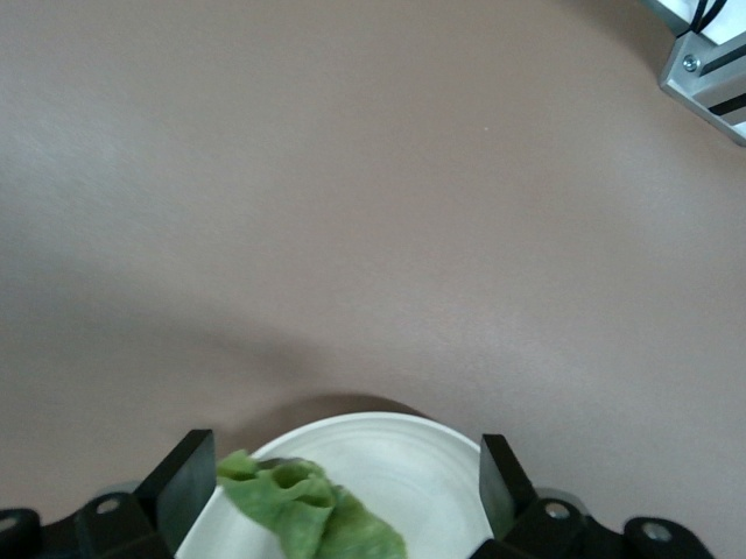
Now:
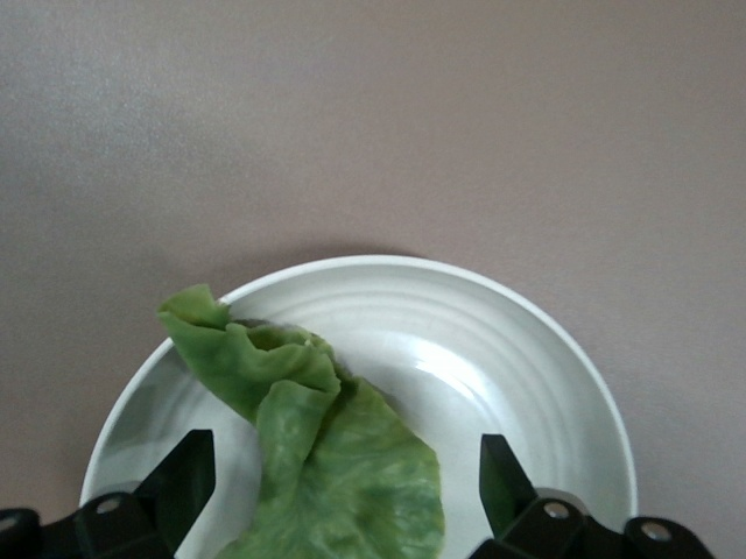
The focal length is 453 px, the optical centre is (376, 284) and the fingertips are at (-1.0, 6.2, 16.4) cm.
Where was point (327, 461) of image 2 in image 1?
[329, 553]
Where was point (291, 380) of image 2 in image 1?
[301, 501]
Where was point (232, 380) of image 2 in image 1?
[261, 507]
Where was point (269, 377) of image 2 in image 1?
[285, 501]
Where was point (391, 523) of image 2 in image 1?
out of view
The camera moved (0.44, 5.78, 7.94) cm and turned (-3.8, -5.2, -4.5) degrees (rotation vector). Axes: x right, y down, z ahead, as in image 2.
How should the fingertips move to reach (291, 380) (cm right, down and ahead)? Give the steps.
Same point in image 1: (301, 501)
Lens distortion: small
Without the rotation = (301, 501) rotated by (3.8, 5.2, 4.5) degrees = (329, 458)
Parallax in y = 458 − 380 = 78 px
Pixels from centre = 458 − 284 = 174 px
Depth = (focal length × move down − pixels from centre × move ahead) / parallax = (453 × 5.78 − 174 × 7.94) / 78 = (2618.34 − 1381.56) / 78 = 1236.78 / 78 = 15.9 cm
Right of the camera = (x − centre x) × depth / focal length = (291 − 376) × 15.9 / 453 = -3.0 cm
Down from the camera = (y − centre y) × depth / focal length = (380 − 284) × 15.9 / 453 = 3.4 cm
From the fingertips = (right, down, depth) − fingertips = (-3.0, 3.4, 15.9) − (-1.0, 6.2, 16.4) = (-2.0, -2.8, -0.5) cm
Would the fingertips close on that exact spot? no
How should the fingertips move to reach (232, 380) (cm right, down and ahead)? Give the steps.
Same point in image 1: (261, 507)
Lens distortion: small
Without the rotation = (261, 507) rotated by (3.8, 5.2, 4.5) degrees = (291, 459)
Parallax in y = 459 − 380 = 79 px
Pixels from centre = 459 − 284 = 175 px
Depth = (focal length × move down − pixels from centre × move ahead) / parallax = (453 × 5.78 − 175 × 7.94) / 79 = (2618.34 − 1389.5) / 79 = 1228.84 / 79 = 15.6 cm
Right of the camera = (x − centre x) × depth / focal length = (232 − 376) × 15.6 / 453 = -5.0 cm
Down from the camera = (y − centre y) × depth / focal length = (380 − 284) × 15.6 / 453 = 3.3 cm
From the fingertips = (right, down, depth) − fingertips = (-5.0, 3.3, 15.6) − (-1.0, 6.2, 16.4) = (-4.0, -2.9, -0.8) cm
Would the fingertips close on that exact spot? no
